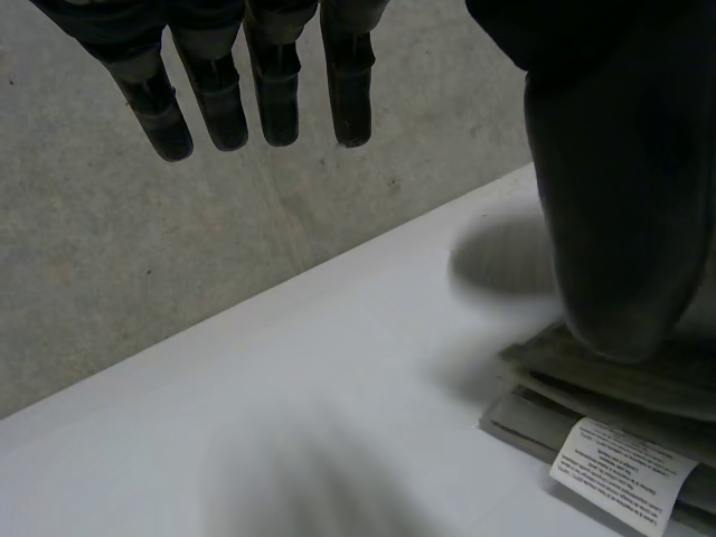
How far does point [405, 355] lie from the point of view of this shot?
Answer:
Approx. 37.5 centimetres.
